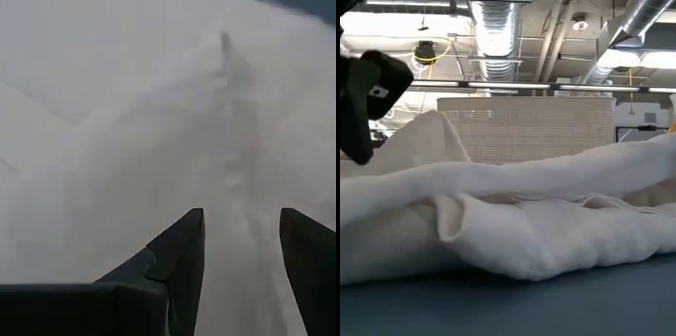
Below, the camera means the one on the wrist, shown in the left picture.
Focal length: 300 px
Query: In the camera on the hand, the cloth at (233, 140) is how much up or down from the gripper center line? (in centimeters)
Result: 1.2 cm up
Query: How far away along the pointing direction is the cloth at (233, 140) from the gripper fingertips? (in centimeters)
Result: approx. 7.3 cm
